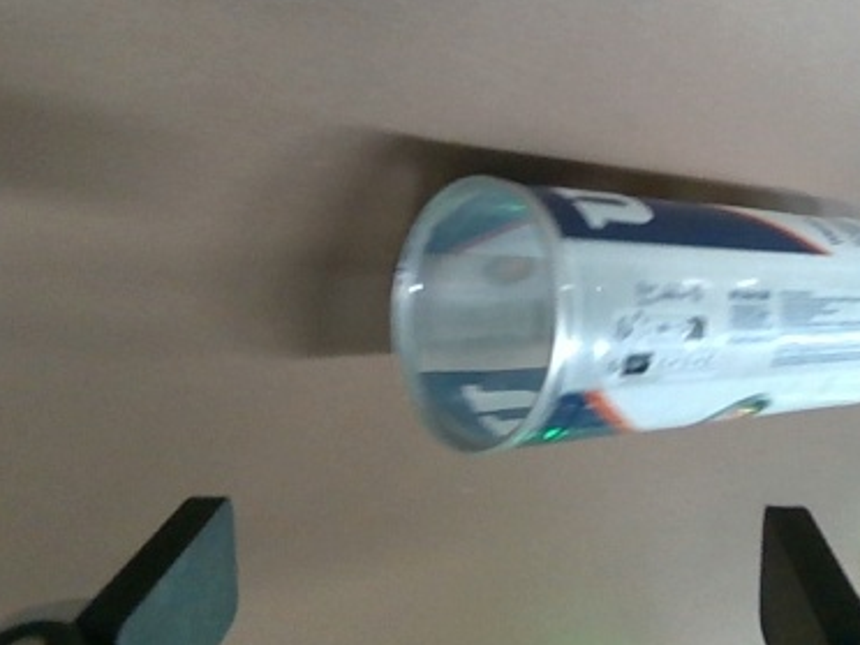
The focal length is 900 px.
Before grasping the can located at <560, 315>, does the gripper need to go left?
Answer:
no
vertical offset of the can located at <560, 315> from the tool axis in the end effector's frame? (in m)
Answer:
0.032 up
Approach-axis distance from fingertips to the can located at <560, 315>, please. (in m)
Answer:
0.064
